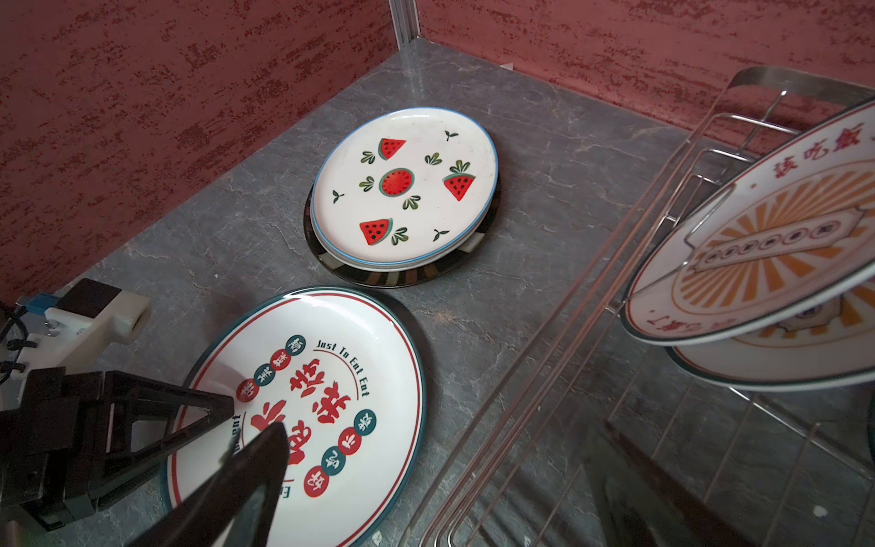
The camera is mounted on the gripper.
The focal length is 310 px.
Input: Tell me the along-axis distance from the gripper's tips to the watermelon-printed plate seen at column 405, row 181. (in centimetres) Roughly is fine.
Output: 29
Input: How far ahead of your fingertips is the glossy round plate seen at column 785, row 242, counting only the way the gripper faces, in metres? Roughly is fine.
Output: 0.10
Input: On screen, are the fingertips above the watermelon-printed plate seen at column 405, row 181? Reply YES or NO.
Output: NO.
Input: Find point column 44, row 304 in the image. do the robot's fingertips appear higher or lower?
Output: Lower.
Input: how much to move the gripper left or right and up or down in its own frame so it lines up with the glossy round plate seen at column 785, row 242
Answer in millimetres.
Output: 194 to the right / 24 up
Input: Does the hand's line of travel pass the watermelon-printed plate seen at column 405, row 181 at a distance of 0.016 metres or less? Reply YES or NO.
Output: NO.
